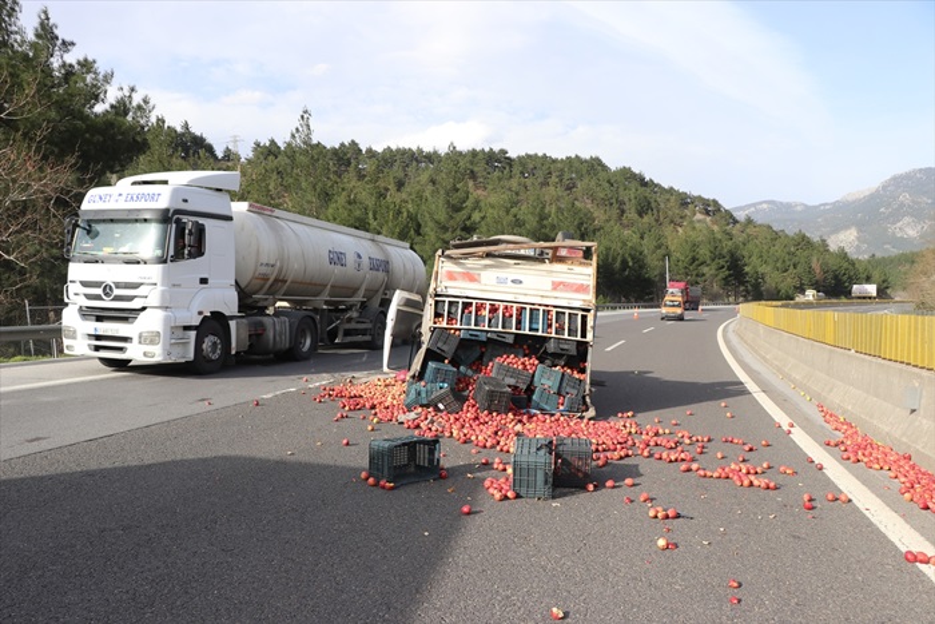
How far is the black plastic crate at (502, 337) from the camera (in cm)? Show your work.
Edge pixels: (486, 335), (514, 339)
Real size ≈ 39.6 cm
Size in pixels = √((514 − 486)² + (339 − 335)²) = 28 px
Focal length ≈ 690 px
Depth = focal length × real size ÷ size in pixels = 690 × 39.6 ÷ 28 = 975.9 cm
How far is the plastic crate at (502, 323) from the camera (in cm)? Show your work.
Edge pixels: (489, 321), (513, 323)
Real size ≈ 34.7 cm
Size in pixels = √((513 − 489)² + (323 − 321)²) = 24 px
Depth = focal length × real size ÷ size in pixels = 690 × 34.7 ÷ 24 = 997.6 cm
